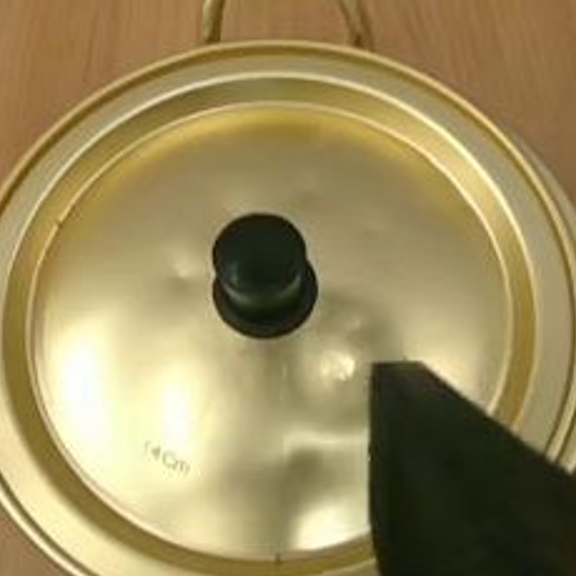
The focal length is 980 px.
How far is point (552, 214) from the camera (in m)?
0.26
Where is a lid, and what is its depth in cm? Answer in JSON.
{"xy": [229, 386], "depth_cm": 24.9}
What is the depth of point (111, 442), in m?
0.25
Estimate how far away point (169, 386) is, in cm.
25.1
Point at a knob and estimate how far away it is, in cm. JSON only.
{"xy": [264, 274], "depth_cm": 24.3}
